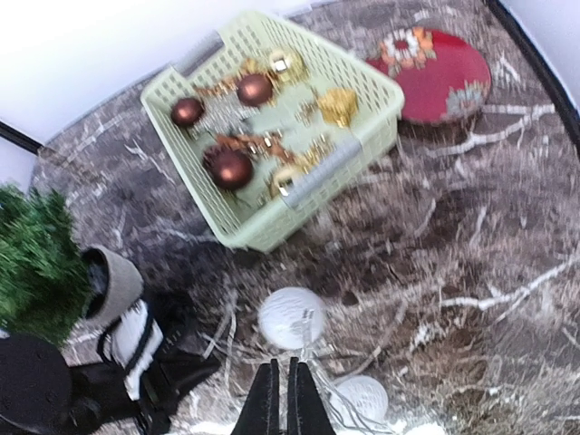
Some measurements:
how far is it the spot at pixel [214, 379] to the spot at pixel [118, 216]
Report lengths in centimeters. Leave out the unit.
29.8
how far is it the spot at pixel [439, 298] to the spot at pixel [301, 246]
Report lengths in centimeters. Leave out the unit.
15.0
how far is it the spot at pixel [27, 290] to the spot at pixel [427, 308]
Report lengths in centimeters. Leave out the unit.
37.3
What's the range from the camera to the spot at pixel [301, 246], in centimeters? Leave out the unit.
32.5
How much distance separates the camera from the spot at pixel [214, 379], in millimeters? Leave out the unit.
313
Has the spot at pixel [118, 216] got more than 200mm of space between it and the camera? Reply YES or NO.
YES
